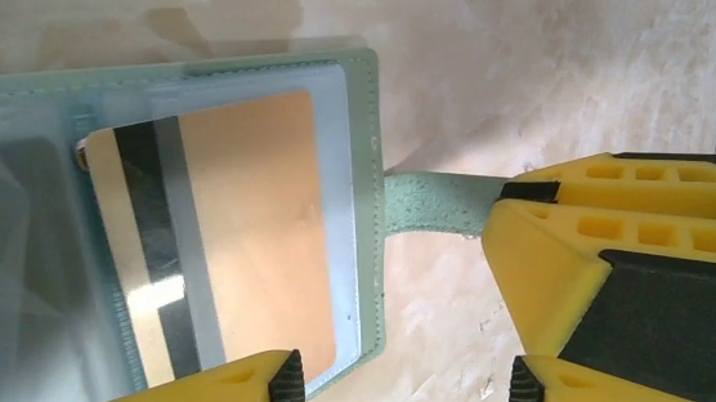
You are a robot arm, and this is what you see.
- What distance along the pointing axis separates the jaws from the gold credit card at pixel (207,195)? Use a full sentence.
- For the fingertips to be even with the gold credit card at pixel (207,195), the arm must advance 34 millimeters.
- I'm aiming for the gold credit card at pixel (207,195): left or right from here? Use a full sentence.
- Relative to the gripper, the gold credit card at pixel (207,195) is on the left.
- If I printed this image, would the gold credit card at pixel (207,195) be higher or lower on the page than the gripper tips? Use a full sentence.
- The gold credit card at pixel (207,195) is higher in the image.
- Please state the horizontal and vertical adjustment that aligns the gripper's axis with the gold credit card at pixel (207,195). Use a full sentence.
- Move the gripper 46 millimeters to the left and 21 millimeters up.
